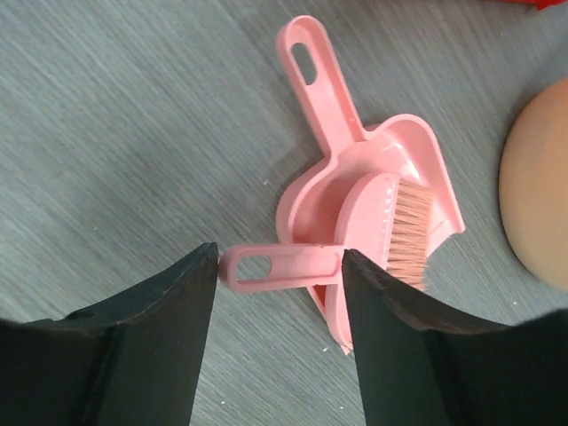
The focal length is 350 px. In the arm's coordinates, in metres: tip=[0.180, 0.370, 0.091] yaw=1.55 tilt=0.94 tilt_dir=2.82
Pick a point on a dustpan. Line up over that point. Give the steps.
Dustpan: pixel (401, 146)
Going straight down, the gripper lands at: (271, 252)
Error right in the image ≈ 0.122 m
Error up in the image ≈ 0.069 m
Image right, in the arm's axes = (cos(yaw), sin(yaw)) = (cos(1.55), sin(1.55)) = (0.021, 1.000)
Image up, in the arm's axes = (-sin(yaw), cos(yaw)) = (-1.000, 0.021)
Move = error right · image right + error up · image up = 0.122 · (0.021, 1.000) + 0.069 · (-1.000, 0.021) = (-0.066, 0.123) m
Goal = tip + move = (0.180, 0.370) + (-0.066, 0.123) = (0.114, 0.493) m
Distance to move = √((-0.066)² + 0.123²) = 0.140 m
Lined up before the move (within 0.02 m)? 0.140 ≥ 0.02, so no
